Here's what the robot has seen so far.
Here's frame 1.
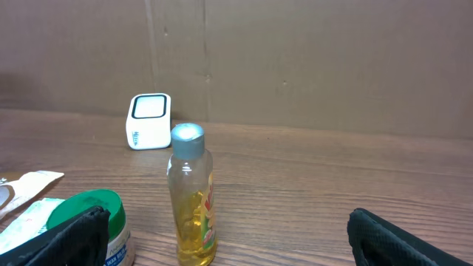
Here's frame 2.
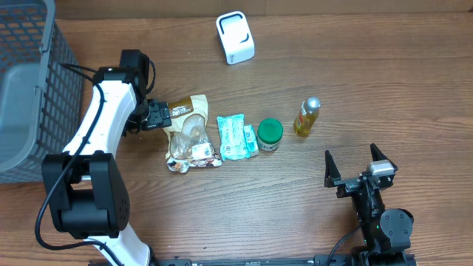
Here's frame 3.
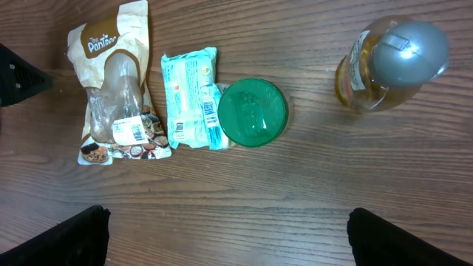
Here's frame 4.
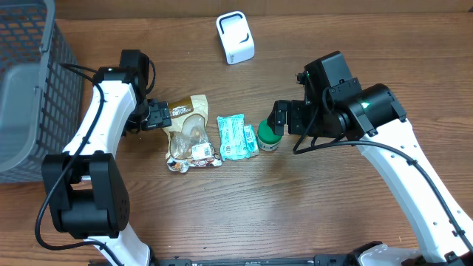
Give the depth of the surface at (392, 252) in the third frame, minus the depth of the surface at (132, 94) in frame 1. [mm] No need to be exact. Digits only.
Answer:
-595
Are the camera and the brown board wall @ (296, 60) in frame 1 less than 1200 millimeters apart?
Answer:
Yep
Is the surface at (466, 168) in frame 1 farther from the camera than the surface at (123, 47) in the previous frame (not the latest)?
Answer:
Yep
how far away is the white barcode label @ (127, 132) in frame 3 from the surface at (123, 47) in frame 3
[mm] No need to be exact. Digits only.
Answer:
116
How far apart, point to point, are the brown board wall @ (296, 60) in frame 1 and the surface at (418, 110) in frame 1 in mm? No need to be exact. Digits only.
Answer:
309
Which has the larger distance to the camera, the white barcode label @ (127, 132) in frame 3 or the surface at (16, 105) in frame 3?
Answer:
surface at (16, 105) in frame 3
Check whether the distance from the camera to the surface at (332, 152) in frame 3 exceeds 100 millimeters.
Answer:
Yep
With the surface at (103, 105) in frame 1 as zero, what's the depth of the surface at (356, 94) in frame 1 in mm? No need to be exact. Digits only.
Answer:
-133
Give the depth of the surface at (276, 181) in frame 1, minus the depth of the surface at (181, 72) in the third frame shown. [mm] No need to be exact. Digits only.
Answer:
116
